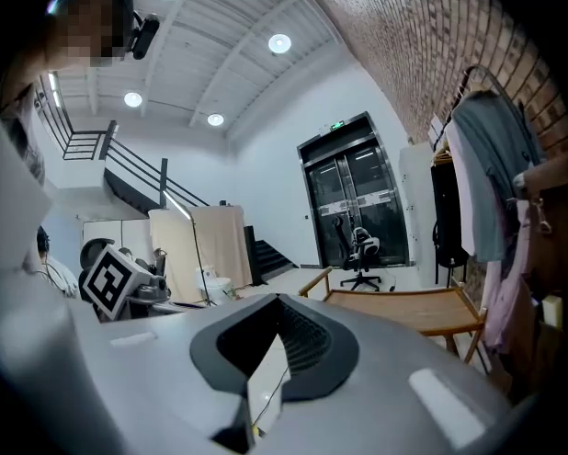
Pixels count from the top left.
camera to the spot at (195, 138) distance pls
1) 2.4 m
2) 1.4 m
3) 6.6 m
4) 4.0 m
4) 4.0 m
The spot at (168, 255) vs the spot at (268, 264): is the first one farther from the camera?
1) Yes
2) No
2) No
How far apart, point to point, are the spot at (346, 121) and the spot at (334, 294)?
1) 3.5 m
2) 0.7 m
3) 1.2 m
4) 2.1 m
1) 3.5 m
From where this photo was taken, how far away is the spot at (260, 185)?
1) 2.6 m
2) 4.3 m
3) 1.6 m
2) 4.3 m
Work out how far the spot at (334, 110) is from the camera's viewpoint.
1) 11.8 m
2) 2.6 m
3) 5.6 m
2) 2.6 m
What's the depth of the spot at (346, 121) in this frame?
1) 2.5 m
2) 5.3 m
1) 2.5 m
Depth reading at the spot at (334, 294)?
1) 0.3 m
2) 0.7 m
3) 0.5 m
2) 0.7 m
